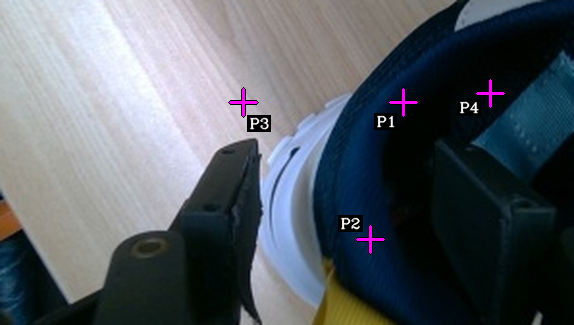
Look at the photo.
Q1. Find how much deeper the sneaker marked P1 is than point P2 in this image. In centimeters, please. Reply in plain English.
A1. 2.6 centimeters behind.

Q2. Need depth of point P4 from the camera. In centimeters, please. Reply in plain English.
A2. 11.0 centimeters from the camera.

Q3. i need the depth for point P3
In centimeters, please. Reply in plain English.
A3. The depth is 17.9 centimeters.

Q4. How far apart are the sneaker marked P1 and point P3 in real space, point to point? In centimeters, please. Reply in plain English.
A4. I get 9.4 centimeters.

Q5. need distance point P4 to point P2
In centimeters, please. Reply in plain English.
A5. Just about 6.4 centimeters.

